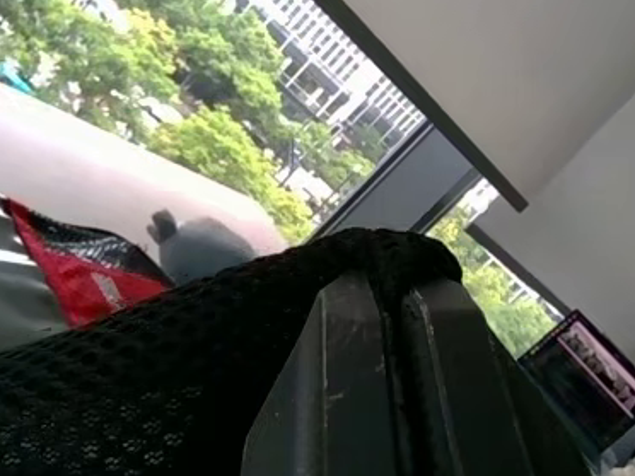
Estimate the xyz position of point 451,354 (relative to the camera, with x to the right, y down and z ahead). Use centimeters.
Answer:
(1.4, 1.2, 7.2)

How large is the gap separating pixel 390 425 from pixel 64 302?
1.082 ft

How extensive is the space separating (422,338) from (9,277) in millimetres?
316

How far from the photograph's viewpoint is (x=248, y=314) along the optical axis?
105mm

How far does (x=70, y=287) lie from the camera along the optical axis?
14.76 inches

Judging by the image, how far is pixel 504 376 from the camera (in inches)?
2.80

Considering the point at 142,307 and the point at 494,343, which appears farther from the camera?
the point at 142,307

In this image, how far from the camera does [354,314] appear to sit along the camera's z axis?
0.079 meters

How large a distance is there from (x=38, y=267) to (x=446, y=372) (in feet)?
1.117

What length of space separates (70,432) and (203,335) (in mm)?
25

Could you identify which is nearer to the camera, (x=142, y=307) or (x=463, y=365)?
(x=463, y=365)

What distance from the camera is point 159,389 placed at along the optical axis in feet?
0.333

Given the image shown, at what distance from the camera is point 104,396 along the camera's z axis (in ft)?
0.343

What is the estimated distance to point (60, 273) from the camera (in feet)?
1.244

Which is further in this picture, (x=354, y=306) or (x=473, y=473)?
(x=354, y=306)

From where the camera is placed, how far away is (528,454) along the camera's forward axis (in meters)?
0.063

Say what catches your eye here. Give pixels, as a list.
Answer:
- laptop screen [594,376]

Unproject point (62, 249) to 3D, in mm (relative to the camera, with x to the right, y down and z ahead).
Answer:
(-151, 7, 401)
